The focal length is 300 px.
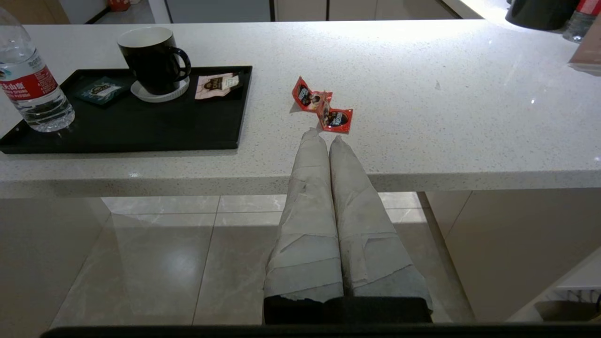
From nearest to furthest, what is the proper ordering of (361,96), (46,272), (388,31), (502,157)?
(502,157) < (361,96) < (388,31) < (46,272)

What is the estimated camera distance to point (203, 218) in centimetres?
147.4

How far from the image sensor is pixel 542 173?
0.413 metres

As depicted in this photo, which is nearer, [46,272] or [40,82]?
[40,82]

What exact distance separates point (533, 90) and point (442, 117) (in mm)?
208

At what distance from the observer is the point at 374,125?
0.481 meters

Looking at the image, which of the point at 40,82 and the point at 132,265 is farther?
the point at 132,265

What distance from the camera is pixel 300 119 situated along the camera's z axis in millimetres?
497

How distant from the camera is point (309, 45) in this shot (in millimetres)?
705

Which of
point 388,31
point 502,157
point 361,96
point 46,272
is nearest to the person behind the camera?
point 502,157

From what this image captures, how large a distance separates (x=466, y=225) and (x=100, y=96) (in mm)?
1220

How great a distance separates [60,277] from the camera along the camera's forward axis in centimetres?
119.4

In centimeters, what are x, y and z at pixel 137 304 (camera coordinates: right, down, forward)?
(-65.1, 53.0, 121.1)

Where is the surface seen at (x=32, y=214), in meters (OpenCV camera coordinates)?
(-0.937, 0.146, 1.057)

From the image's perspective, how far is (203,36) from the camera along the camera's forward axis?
0.761 m

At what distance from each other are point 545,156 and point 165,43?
60.8 cm

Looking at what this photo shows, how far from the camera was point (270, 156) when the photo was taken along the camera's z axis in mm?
434

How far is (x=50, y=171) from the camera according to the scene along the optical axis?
422 mm

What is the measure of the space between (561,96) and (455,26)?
338 millimetres

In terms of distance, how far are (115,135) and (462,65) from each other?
0.654 meters

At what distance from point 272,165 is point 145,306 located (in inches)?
43.98

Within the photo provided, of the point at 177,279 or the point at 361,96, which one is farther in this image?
the point at 177,279

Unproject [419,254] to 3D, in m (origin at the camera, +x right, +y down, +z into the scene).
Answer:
(0.531, 0.371, 1.363)
